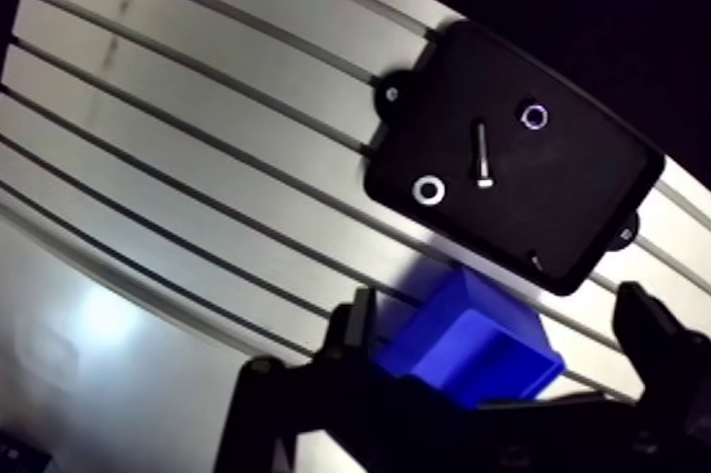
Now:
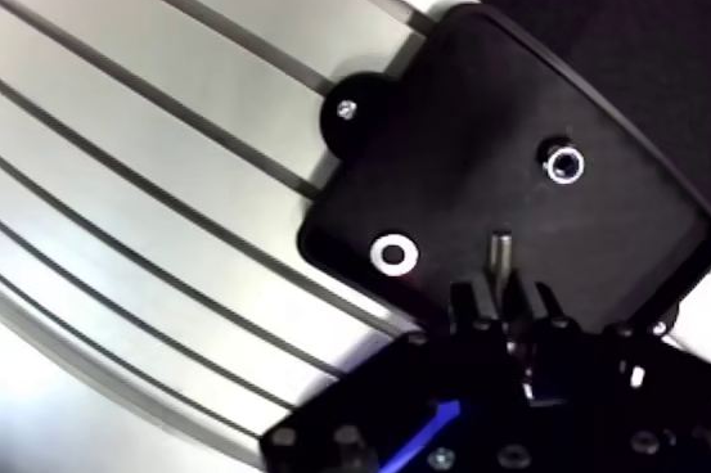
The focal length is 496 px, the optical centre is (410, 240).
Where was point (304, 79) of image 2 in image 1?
[360, 76]
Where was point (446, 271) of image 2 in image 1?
[465, 201]
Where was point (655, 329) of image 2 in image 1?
[622, 236]
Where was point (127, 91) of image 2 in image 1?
[234, 94]
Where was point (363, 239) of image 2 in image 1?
[407, 181]
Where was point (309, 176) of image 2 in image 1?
[368, 141]
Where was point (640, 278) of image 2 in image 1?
[604, 195]
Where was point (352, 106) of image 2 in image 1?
[395, 91]
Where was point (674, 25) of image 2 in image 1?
[648, 15]
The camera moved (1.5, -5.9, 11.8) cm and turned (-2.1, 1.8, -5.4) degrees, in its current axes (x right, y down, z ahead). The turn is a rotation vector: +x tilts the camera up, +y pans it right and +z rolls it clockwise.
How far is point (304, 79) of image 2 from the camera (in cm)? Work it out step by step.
Same point in image 1: (360, 76)
Lens distortion: too large to triangulate
Depth ≈ 22.2 cm
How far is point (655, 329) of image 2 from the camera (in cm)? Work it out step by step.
Same point in image 1: (622, 236)
Lens distortion: too large to triangulate
Depth ≈ 27.3 cm
